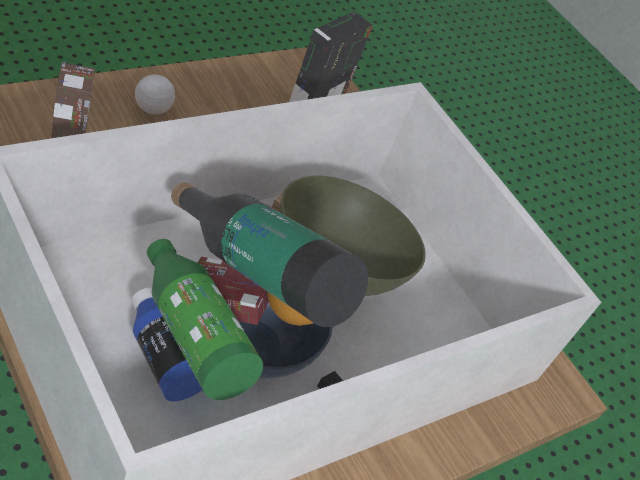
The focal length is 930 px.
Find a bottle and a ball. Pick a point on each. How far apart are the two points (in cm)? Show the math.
Bottle: at (279, 254), depth ≈ 90.3 cm
Ball: at (155, 94), depth ≈ 130.5 cm
Gap across the image ≈ 29.0 cm
Depth gap = 130.5 − 90.3 = 40.2 cm
Total distance = √(gap across the image² + depth gap²) = √(29.0² + 40.2²) = 49.6 cm
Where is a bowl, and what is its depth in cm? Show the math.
Location: (358, 227)
Edge pixels: (305, 177), (409, 279)
Span in pixels = √((409 − 305)² + (279 − 177)²) = 146 px
True span ≈ 18.7 cm
Distance from the camera = focal length × true span / span in pixels = 930 × 18.7 / 146 = 119.1 cm
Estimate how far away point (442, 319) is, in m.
1.240
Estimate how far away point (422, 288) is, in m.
1.267
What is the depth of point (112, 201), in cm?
113.1
